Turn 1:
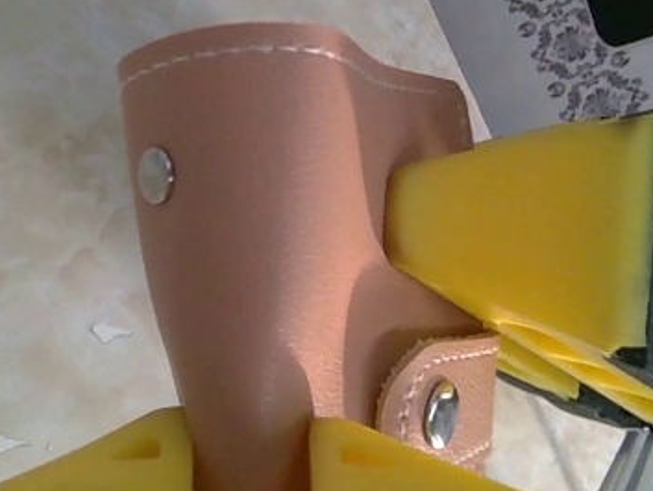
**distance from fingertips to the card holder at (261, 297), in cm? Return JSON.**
{"answer_cm": 2.6}

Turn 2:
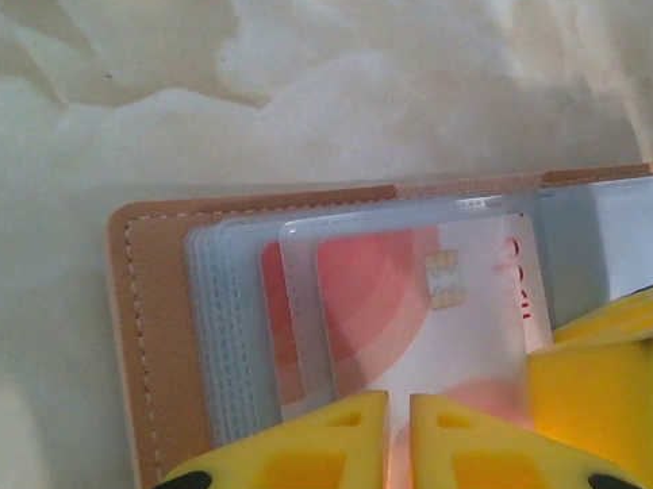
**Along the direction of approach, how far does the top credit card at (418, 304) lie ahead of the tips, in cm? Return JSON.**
{"answer_cm": 1.7}

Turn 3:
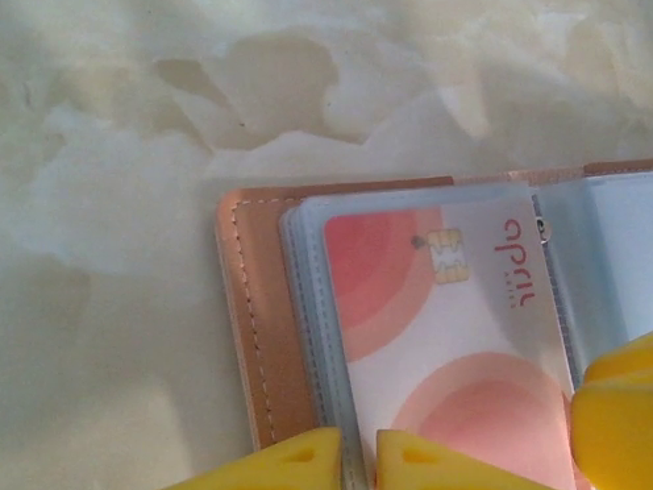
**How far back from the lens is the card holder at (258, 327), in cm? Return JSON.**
{"answer_cm": 9.9}

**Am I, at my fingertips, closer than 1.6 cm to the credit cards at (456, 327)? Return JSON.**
{"answer": false}

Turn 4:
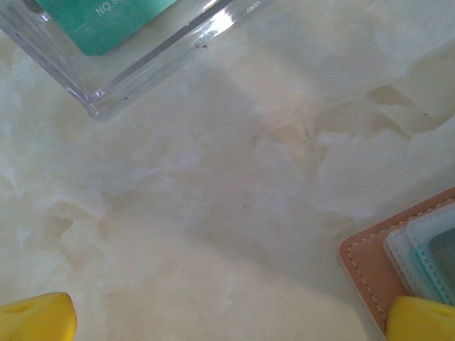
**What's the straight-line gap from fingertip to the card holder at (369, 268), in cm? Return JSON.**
{"answer_cm": 4.6}

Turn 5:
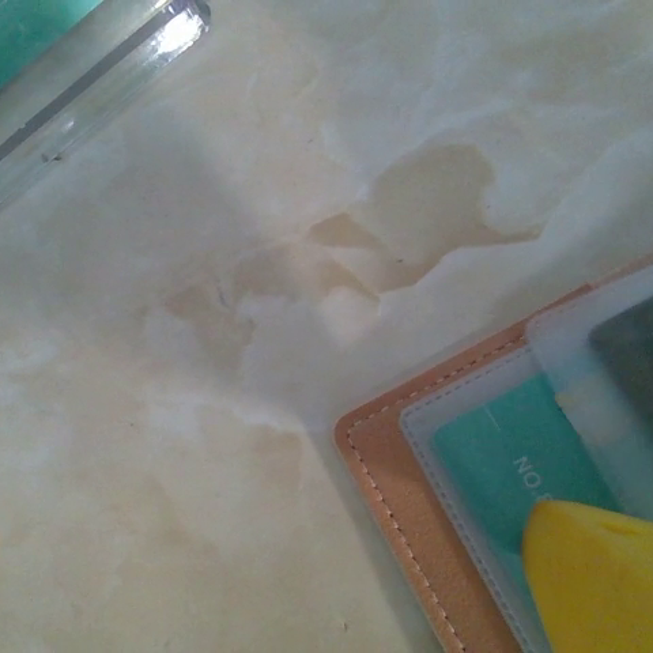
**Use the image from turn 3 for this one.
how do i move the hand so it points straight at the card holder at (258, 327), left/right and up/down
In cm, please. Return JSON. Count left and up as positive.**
{"left_cm": 1.9, "up_cm": 1.8}

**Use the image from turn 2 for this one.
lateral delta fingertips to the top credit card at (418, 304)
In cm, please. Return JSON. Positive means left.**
{"left_cm": -0.4}

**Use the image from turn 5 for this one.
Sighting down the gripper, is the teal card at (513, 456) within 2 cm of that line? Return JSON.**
{"answer": false}

